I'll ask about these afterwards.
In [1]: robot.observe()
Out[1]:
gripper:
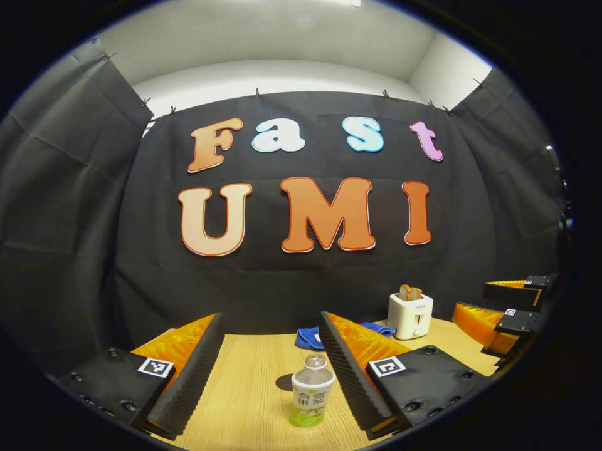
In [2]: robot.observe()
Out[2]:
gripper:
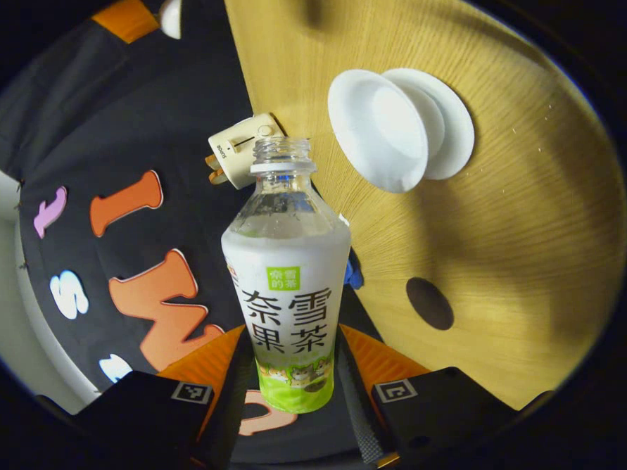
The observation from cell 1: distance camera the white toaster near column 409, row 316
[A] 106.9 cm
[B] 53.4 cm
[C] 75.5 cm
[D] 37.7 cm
B
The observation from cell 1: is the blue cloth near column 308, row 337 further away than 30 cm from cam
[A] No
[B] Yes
B
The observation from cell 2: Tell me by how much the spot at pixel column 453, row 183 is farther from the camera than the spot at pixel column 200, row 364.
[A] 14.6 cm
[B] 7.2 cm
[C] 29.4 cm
B
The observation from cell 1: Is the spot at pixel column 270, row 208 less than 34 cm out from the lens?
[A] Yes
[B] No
B
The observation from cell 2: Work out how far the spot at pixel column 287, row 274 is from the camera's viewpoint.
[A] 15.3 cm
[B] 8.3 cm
B
